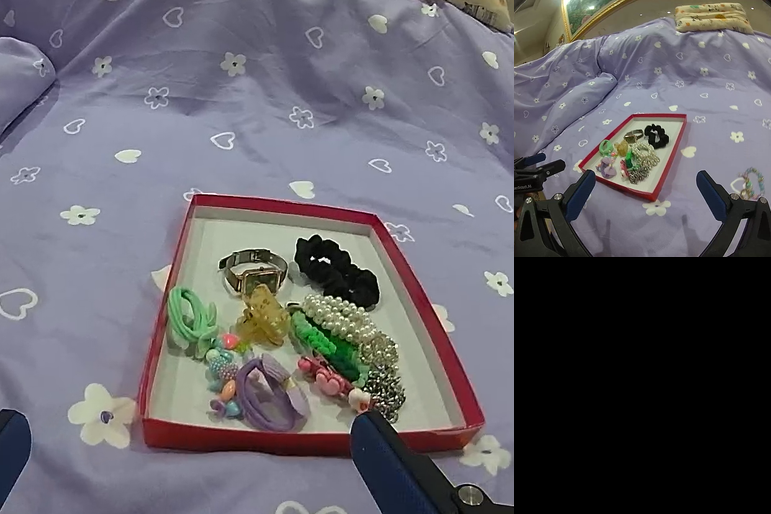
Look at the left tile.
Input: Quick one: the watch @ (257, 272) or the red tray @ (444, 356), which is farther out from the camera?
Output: The watch
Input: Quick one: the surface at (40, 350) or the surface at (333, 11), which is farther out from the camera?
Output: The surface at (333, 11)
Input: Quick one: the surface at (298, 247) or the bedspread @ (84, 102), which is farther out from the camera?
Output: The bedspread @ (84, 102)
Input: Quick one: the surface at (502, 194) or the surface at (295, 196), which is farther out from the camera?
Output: The surface at (502, 194)
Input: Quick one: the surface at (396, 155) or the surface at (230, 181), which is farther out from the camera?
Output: The surface at (396, 155)
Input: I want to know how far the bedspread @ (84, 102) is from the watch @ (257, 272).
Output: ~500 mm
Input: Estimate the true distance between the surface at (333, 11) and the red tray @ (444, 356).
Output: ~584 mm
